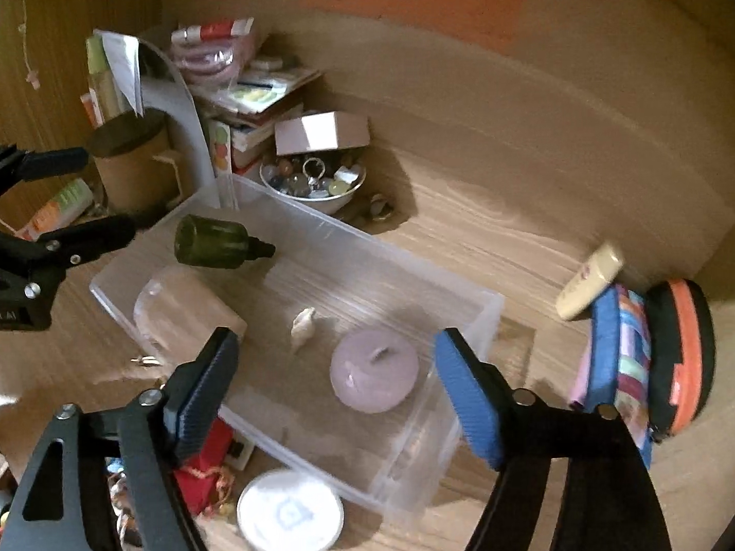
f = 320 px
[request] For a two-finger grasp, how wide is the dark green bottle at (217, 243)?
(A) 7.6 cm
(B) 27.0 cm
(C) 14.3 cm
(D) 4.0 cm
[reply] (D)
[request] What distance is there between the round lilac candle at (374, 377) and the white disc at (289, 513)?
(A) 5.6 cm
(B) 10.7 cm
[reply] (B)
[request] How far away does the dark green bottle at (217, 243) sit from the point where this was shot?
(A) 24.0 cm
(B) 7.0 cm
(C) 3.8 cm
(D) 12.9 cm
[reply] (A)
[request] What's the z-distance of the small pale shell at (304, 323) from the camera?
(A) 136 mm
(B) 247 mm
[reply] (B)
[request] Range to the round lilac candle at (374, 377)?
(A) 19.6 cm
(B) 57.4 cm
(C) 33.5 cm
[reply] (A)
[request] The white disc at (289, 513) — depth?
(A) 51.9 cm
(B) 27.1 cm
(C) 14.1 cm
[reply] (C)
